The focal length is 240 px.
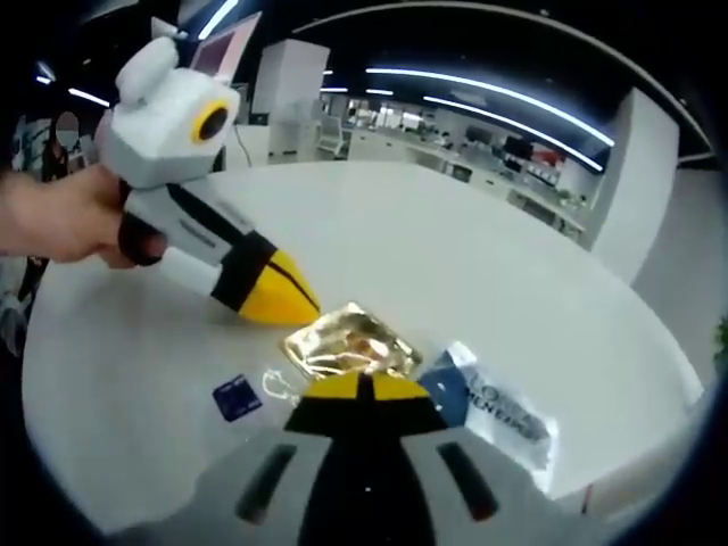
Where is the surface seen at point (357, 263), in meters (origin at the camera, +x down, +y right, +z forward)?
(-0.007, -0.005, 0.222)

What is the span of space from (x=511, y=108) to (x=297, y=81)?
434.7 centimetres

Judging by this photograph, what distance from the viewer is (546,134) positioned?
10.824ft

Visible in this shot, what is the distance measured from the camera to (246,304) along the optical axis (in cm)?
11.7

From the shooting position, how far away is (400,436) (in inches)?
2.37

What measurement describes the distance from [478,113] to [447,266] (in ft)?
17.494

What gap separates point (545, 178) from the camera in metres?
3.819

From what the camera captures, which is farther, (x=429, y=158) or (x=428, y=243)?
(x=429, y=158)

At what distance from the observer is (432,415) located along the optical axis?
0.071 m

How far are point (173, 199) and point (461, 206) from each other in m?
0.523

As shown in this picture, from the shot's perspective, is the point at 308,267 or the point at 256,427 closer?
the point at 256,427

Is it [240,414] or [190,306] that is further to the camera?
[190,306]

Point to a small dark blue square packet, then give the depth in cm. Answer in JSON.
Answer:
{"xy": [237, 397], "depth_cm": 9.7}

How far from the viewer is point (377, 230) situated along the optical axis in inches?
11.44

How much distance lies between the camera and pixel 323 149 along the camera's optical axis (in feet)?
10.669

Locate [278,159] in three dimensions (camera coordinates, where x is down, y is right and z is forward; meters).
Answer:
(-1.973, -1.502, 3.716)

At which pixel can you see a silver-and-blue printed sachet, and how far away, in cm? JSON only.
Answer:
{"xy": [489, 404], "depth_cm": 11.3}

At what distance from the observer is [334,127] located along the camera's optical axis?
2.970 meters

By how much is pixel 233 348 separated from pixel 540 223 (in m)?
0.904
